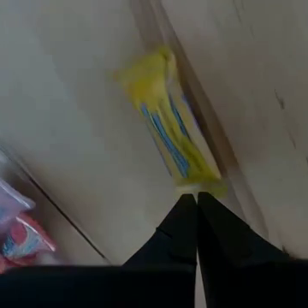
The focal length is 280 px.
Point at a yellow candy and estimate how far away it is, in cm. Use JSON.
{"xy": [172, 132], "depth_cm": 10.1}
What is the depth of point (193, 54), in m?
0.091
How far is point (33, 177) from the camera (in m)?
0.142
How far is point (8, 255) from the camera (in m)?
0.156
